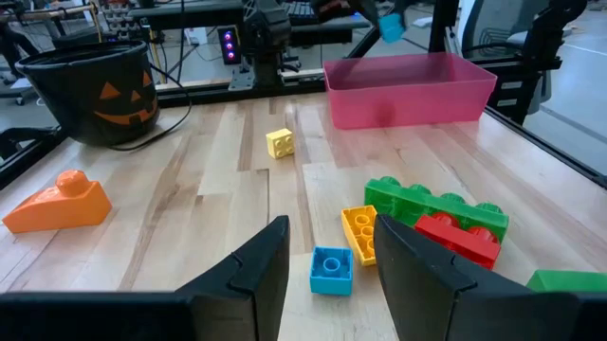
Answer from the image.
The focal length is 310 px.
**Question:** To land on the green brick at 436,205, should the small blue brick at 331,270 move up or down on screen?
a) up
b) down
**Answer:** a) up

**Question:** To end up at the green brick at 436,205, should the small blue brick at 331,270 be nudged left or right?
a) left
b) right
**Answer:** b) right

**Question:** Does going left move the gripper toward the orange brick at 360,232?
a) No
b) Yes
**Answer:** a) No

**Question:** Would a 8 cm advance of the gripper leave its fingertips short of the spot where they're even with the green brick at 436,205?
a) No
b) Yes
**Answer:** b) Yes

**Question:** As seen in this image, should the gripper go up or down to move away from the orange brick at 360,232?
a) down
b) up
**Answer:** b) up

